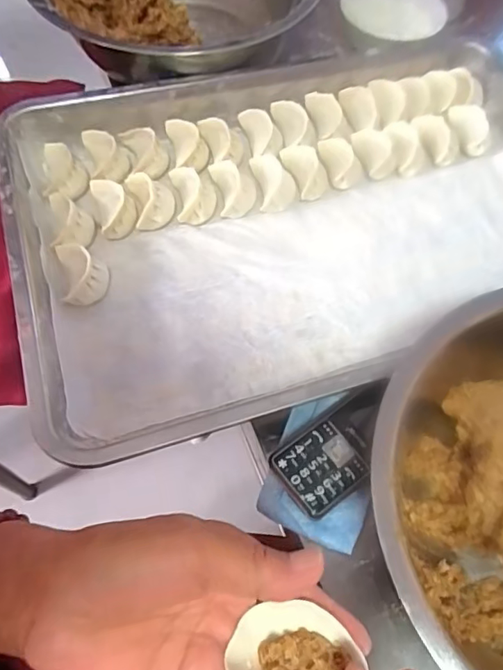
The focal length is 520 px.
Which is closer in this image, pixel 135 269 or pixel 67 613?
pixel 67 613

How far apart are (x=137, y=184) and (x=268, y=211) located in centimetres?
11.8

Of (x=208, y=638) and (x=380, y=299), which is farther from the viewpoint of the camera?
(x=380, y=299)

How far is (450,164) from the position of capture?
50.6 cm

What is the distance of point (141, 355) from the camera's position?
0.408 metres

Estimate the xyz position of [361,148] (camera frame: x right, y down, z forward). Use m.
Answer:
(0.106, -0.175, 0.500)

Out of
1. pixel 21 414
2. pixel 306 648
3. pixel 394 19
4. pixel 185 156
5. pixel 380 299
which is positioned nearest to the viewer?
pixel 306 648

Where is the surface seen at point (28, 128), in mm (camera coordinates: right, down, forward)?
(-194, -181, 495)

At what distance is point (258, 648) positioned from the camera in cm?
23.1

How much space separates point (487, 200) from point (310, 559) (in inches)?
15.94

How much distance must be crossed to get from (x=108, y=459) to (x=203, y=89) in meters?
0.367

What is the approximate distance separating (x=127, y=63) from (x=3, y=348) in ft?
0.996

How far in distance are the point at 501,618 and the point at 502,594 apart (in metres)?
0.016

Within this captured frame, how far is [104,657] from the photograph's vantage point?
0.210m

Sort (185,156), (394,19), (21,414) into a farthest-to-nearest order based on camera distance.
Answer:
(21,414) > (394,19) > (185,156)

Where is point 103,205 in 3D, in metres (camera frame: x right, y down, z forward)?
(-0.126, -0.110, 0.472)

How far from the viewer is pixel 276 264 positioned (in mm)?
453

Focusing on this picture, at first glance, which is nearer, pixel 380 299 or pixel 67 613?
pixel 67 613

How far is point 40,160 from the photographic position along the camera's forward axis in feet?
1.658

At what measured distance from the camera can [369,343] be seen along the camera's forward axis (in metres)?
0.410

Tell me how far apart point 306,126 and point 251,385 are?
264mm

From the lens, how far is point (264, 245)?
0.465m

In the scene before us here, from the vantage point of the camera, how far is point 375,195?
0.490 m
